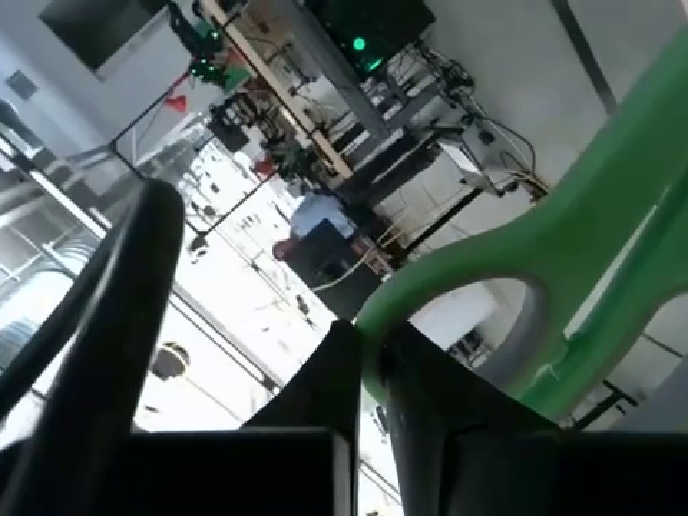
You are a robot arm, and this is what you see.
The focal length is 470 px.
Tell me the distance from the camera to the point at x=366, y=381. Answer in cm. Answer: 9 cm
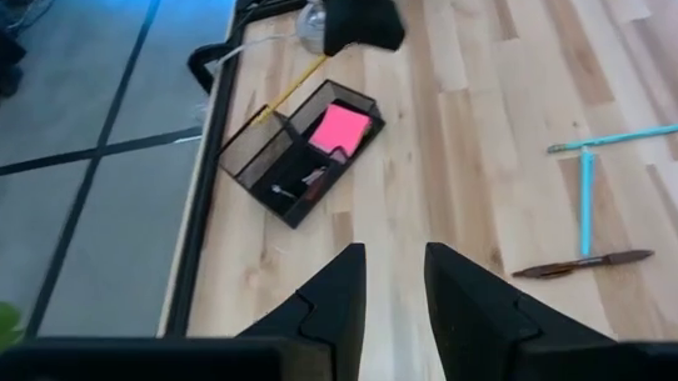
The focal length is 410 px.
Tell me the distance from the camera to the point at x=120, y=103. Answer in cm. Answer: 227 cm
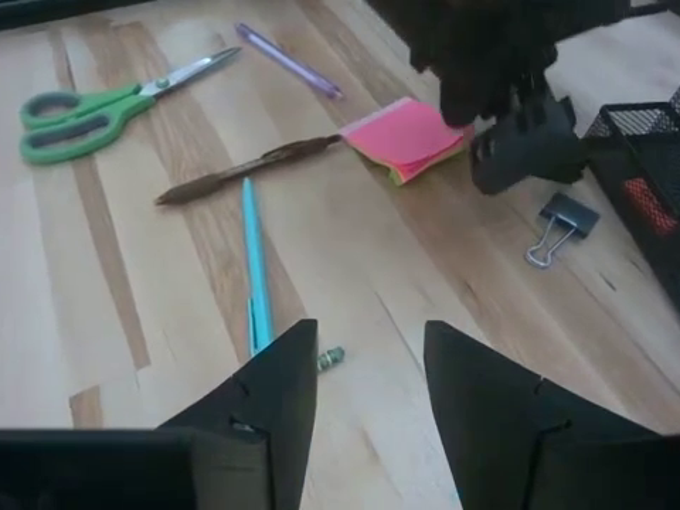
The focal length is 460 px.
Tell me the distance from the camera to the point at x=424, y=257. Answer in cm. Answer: 30 cm
